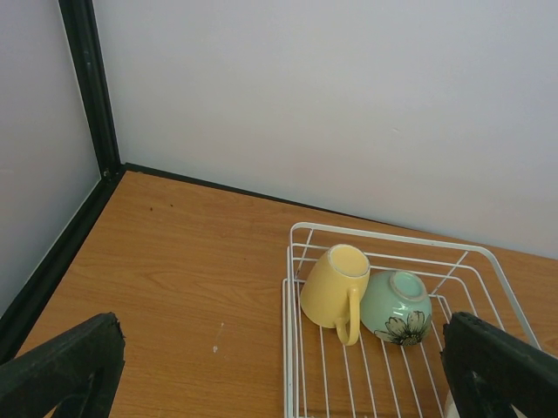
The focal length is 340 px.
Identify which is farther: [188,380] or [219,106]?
[219,106]

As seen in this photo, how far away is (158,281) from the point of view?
484 mm

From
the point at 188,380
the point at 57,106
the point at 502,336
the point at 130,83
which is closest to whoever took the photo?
the point at 502,336

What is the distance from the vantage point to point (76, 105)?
52.1cm

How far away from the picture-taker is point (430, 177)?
1.929 ft

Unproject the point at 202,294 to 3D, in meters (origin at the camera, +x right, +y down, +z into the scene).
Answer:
(-0.104, 0.120, 0.484)

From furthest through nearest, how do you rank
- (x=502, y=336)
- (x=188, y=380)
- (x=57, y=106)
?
(x=57, y=106)
(x=188, y=380)
(x=502, y=336)

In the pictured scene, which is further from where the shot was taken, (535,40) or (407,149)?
(407,149)

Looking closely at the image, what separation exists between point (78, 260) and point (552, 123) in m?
0.71

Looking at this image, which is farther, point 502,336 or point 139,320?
point 139,320

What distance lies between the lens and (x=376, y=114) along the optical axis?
0.52 m

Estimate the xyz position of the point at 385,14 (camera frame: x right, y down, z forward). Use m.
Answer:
(0.136, -0.242, 0.417)

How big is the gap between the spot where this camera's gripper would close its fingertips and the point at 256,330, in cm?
39.3

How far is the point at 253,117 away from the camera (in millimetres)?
548

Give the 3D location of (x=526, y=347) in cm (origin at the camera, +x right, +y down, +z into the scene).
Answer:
(5.2, 2.8, 7.0)

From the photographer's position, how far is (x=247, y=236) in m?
0.57

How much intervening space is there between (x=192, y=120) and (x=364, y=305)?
1.307 feet

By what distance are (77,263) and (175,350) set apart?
191 mm

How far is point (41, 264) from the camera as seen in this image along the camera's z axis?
19.61 inches

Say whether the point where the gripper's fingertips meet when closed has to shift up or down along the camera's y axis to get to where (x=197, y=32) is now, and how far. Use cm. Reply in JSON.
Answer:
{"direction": "up", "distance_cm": 27.7}

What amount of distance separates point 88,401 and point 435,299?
1.903ft

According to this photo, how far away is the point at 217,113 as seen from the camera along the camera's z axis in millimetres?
551

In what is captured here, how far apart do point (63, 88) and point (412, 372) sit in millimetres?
634

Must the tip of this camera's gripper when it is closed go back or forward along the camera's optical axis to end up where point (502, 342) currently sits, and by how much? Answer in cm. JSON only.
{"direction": "back", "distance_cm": 2.4}

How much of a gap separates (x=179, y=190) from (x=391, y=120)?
37.5 centimetres

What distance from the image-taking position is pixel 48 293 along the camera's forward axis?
1.526ft

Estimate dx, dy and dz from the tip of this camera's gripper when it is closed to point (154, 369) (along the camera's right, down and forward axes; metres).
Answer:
(-0.147, 0.157, 0.311)
